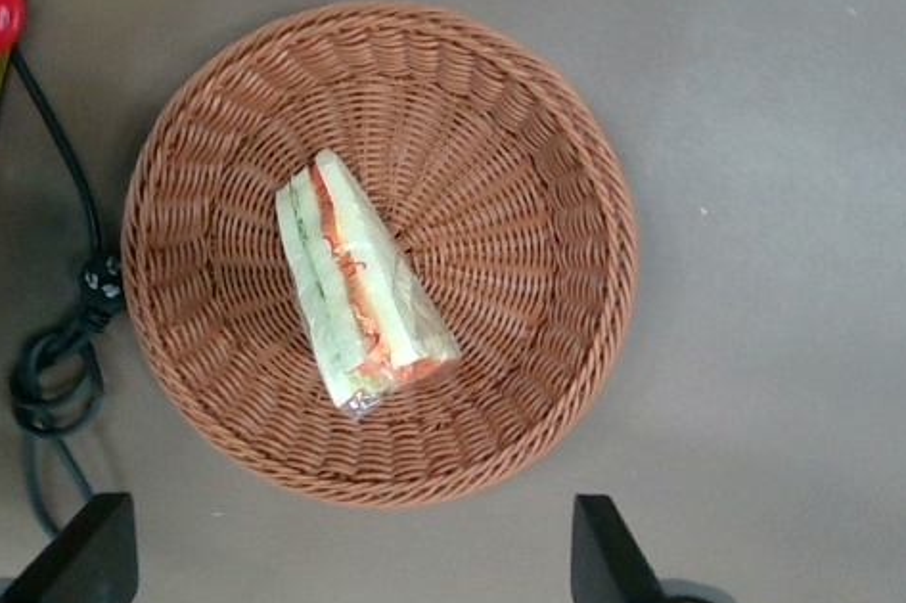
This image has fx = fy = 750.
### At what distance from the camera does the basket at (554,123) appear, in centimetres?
about 40.3 cm

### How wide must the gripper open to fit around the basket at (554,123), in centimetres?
about 29.1 cm

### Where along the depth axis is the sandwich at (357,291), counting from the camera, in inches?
about 14.8 in

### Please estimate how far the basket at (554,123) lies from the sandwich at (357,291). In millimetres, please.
about 141 mm

